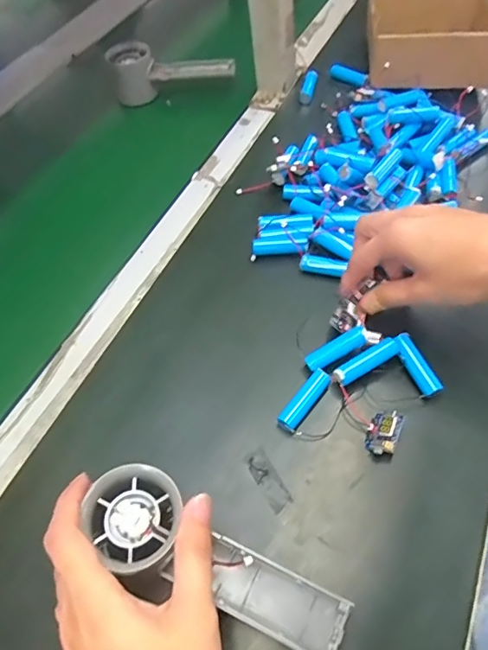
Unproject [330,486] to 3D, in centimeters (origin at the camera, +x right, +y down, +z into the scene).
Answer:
(5.9, 11.0, 32.7)

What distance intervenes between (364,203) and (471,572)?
30.6cm

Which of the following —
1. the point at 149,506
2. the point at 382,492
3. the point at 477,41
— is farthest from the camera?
the point at 477,41

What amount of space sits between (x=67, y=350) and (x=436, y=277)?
0.963 feet

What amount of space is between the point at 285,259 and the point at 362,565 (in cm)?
25.1

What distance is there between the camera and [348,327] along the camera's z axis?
0.378m

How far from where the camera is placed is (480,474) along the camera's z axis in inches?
12.95

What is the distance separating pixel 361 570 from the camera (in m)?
0.297

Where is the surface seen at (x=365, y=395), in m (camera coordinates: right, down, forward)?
(0.091, 0.053, 0.362)

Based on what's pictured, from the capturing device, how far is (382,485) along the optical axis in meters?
0.327

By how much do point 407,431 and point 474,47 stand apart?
0.416 metres

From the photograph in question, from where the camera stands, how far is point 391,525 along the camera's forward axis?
0.313 meters

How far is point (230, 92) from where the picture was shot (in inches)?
23.88

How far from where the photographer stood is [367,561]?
300mm

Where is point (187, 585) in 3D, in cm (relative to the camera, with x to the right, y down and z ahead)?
(-2.9, 13.3, 24.4)

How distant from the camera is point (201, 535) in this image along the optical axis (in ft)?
0.859

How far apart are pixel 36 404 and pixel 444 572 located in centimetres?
30.7

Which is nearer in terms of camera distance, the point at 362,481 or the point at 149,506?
the point at 149,506

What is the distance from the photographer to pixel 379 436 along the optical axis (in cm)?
32.8

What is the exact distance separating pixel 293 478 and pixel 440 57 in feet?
1.527

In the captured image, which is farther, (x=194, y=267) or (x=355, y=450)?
(x=194, y=267)

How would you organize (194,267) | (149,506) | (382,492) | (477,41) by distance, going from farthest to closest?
(477,41)
(194,267)
(382,492)
(149,506)
